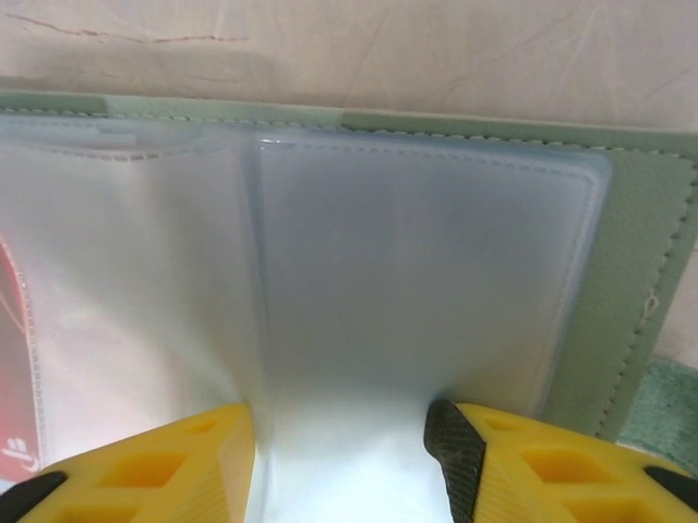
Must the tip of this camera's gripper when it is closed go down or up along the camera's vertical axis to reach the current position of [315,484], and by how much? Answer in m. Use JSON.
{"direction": "down", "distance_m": 0.019}

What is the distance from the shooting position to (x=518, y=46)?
6.7 cm

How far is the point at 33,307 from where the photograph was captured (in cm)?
9.3

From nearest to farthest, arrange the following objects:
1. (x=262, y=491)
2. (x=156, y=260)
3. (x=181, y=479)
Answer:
(x=181, y=479)
(x=156, y=260)
(x=262, y=491)

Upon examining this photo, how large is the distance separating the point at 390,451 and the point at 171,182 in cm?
7.4

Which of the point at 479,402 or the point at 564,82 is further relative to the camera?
the point at 479,402

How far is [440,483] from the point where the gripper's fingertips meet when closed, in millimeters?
27

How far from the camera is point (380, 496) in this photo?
0.103m

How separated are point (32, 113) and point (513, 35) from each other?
88 millimetres

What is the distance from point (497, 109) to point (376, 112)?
0.066 ft

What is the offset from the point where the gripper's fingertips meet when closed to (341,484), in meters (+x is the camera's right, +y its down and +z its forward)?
(-0.002, 0.019, 0.011)

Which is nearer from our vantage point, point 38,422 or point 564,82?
point 564,82

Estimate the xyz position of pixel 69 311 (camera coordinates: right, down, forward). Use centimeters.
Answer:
(-6.0, 1.0, 9.3)

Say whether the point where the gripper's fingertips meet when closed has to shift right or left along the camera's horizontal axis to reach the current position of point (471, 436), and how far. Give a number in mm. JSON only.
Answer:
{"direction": "right", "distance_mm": 20}

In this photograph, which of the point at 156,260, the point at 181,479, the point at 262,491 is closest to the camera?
the point at 181,479

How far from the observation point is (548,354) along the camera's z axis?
0.277 ft

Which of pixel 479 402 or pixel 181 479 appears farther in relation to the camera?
pixel 479 402

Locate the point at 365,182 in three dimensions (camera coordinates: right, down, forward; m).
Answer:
(0.004, -0.014, 0.077)

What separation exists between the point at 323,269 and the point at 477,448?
1.63 inches

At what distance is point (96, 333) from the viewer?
9.4 cm

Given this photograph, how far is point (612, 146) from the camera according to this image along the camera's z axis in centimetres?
7.1

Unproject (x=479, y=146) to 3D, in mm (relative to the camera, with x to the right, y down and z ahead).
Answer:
(23, -20, 73)

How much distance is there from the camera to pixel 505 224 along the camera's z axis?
0.077 m

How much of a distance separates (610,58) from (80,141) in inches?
3.61

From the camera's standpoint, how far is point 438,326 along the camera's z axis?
0.085 metres

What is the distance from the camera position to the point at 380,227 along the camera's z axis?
0.260 ft
